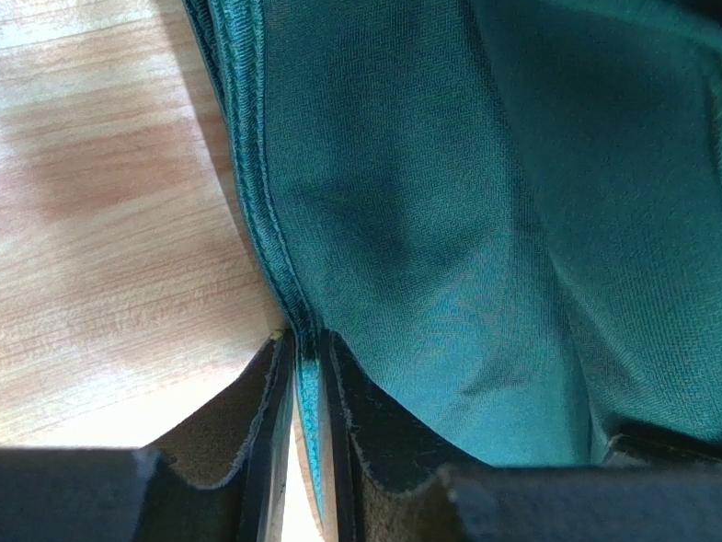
Input: The spot at pixel (237, 177) to the spot at pixel (393, 187), how far?
A) 10.1 cm
B) 6.1 cm
C) 3.7 cm
Output: C
Input: How far is the spot at pixel (237, 177) from me, looking through this camera?
A) 77.8 cm
B) 12.3 cm
C) 42.1 cm
D) 22.7 cm
Output: B
Input: Report the point-to-point distance between the spot at pixel (593, 4) and the spot at pixel (139, 506).
A) 2.5 cm
B) 4.4 cm
C) 7.8 cm
D) 13.8 cm
Output: D
Input: Which is farther away in this picture, the spot at pixel (139, 506) or the spot at pixel (406, 74)?
A) the spot at pixel (139, 506)
B) the spot at pixel (406, 74)
Output: B
Input: farther from camera: the spot at pixel (440, 295) or the spot at pixel (102, 41)?
A) the spot at pixel (102, 41)
B) the spot at pixel (440, 295)
Output: B
Input: Find the distance between the spot at pixel (593, 4) and the camera.
A) 13.3 cm
B) 20.7 cm
C) 50.6 cm
D) 32.4 cm
Output: A
Input: Between the spot at pixel (406, 74) and the spot at pixel (102, 41), what's the distance?
A) 3.5 cm
B) 2.0 cm
C) 6.1 cm
Output: C
